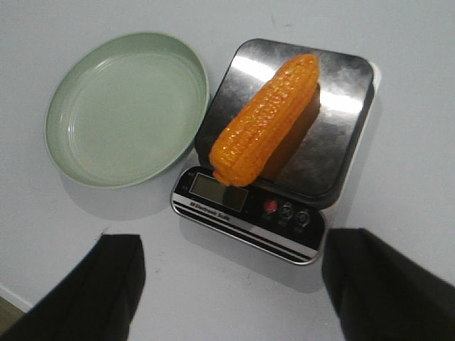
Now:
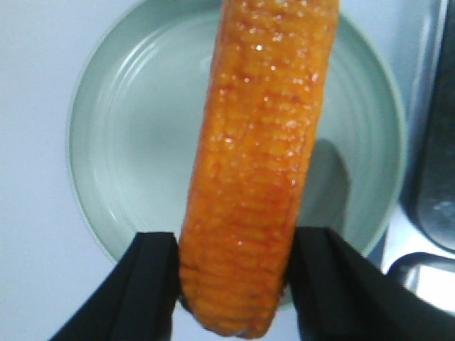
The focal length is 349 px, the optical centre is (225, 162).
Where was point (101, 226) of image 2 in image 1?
[52, 139]
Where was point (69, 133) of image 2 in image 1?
[55, 91]
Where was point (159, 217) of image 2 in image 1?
[86, 145]
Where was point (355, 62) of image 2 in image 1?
[199, 80]
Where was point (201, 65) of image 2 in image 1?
[134, 74]
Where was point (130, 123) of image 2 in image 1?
[90, 96]
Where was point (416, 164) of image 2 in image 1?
[202, 118]
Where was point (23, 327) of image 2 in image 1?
out of view
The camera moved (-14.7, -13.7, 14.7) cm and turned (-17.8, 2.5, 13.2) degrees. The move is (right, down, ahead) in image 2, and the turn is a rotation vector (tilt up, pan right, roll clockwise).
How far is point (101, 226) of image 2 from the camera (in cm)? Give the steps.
Same point in image 1: (52, 139)
Lens distortion: small
With the camera's turn undone = (52, 139) rotated by (17.8, -2.5, -13.2) degrees = (9, 70)
Disparity in y = 70 - 226 = -156 px
Pixels from centre = 70 - 162 = -92 px
Depth = (focal length * move down - pixels from centre * move ahead) / disparity = (349 * (-13.7) - (-92) * 14.7) / (-156) = (-4781.3 - (-1352.4)) / (-156) = -3428.9 / (-156) = 22.0 cm
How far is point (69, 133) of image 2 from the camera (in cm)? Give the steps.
Same point in image 1: (55, 91)
Lens distortion: small
With the camera's turn undone = (55, 91) rotated by (17.8, -2.5, -13.2) degrees = (-10, 15)
Disparity in y = 15 - 133 = -118 px
Pixels from centre = 15 - 162 = -147 px
Depth = (focal length * move down - pixels from centre * move ahead) / disparity = (349 * (-13.7) - (-147) * 14.7) / (-118) = (-4781.3 - (-2160.9)) / (-118) = -2620.4 / (-118) = 22.2 cm
